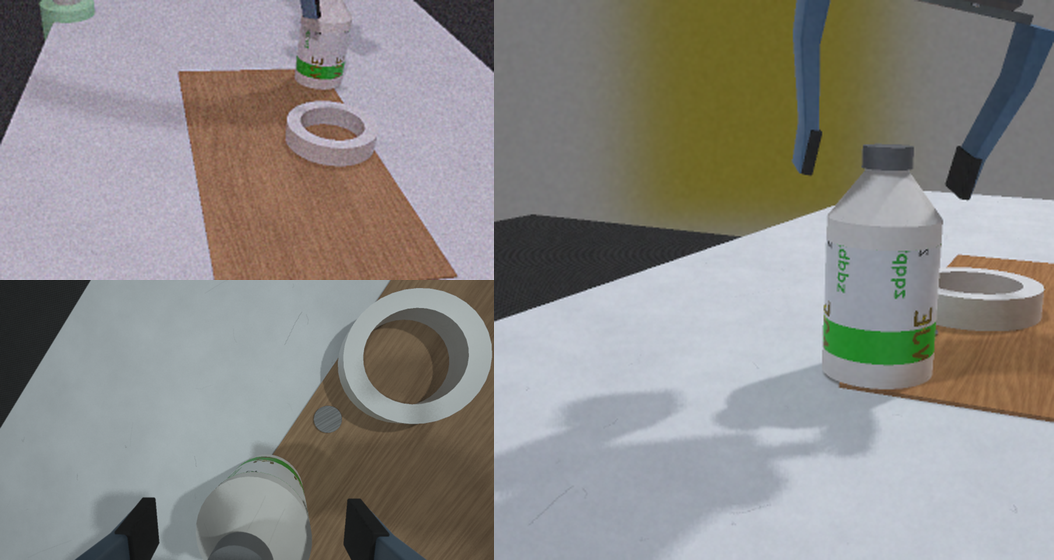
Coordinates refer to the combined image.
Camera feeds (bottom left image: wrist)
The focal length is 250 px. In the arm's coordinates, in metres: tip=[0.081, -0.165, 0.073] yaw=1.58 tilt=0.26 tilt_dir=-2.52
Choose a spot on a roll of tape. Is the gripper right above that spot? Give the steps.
Roll of tape: at (456, 337)
Spot straight below the gripper: (258, 500)
Offset right in the picture ≈ 0.151 m
Offset up in the picture ≈ 0.117 m
Picture right, in the arm's axes = (cos(yaw), sin(yaw)) = (cos(1.58), sin(1.58)) = (-0.009, 1.000)
Picture up, in the arm's axes = (-sin(yaw), cos(yaw)) = (-1.000, -0.009)
Move = offset right · picture right + offset up · picture up = 0.151 · (-0.009, 1.000) + 0.117 · (-1.000, -0.009) = (-0.118, 0.150) m
Goal = tip + move = (0.081, -0.165) + (-0.118, 0.150) = (-0.037, -0.015) m
Length of the move = √((-0.118)² + 0.150²) = 0.191 m
Lined up (within 0.02 m)? 0.191 ≥ 0.02, so no
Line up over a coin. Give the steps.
Coin: at (327, 419)
Spot straight below the gripper: (258, 500)
Offset right in the picture ≈ 0.054 m
Offset up in the picture ≈ 0.052 m
Picture right, in the arm's axes = (cos(yaw), sin(yaw)) = (cos(1.58), sin(1.58)) = (-0.009, 1.000)
Picture up, in the arm's axes = (-sin(yaw), cos(yaw)) = (-1.000, -0.009)
Move = offset right · picture right + offset up · picture up = 0.054 · (-0.009, 1.000) + 0.052 · (-1.000, -0.009) = (-0.052, 0.054) m
Goal = tip + move = (0.081, -0.165) + (-0.052, 0.054) = (0.029, -0.111) m
Length of the move = √((-0.052)² + 0.054²) = 0.075 m
Lined up already (within 0.02 m)? 0.075 ≥ 0.02, so no
